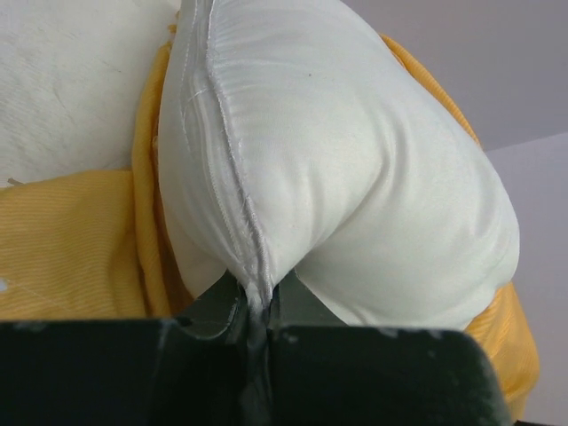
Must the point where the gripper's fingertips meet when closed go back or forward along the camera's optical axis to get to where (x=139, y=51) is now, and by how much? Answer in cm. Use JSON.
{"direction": "forward", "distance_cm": 15.6}

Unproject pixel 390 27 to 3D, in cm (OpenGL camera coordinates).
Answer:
(16.3, 27.7, -51.6)

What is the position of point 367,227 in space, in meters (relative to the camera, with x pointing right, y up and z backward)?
(0.039, -0.007, -0.159)

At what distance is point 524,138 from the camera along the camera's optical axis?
0.717m

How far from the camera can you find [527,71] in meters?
0.557

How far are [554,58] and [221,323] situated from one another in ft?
2.220

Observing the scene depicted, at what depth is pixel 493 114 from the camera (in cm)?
66.3

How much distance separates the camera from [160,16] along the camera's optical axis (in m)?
0.327

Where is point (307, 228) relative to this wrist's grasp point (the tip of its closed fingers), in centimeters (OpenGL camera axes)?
(1.4, 1.2, 2.6)

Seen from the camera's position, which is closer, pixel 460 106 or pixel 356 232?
pixel 356 232

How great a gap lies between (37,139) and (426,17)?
0.507m

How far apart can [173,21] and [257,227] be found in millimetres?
310

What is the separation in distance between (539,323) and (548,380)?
0.094 meters

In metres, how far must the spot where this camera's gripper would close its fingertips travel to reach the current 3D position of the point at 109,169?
0.184

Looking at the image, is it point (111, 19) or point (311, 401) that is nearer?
point (311, 401)

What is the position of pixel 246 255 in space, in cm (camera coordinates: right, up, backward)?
(-1.1, -1.3, -10.6)

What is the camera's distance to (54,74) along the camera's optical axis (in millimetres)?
251

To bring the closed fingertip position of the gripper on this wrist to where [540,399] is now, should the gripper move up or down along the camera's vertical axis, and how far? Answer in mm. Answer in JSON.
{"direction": "down", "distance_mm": 306}

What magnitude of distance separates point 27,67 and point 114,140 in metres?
0.071

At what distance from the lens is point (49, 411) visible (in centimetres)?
2.8

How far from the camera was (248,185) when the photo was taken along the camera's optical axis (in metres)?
0.116

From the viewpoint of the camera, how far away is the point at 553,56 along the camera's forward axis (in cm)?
52.6

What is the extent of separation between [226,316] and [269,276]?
2.9cm

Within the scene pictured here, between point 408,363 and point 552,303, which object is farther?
point 552,303

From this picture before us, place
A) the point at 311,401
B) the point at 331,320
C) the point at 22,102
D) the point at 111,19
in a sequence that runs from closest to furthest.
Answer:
the point at 311,401
the point at 331,320
the point at 22,102
the point at 111,19

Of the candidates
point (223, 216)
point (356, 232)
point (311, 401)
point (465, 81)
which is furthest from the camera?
point (465, 81)

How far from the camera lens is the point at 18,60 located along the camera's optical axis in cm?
23.6
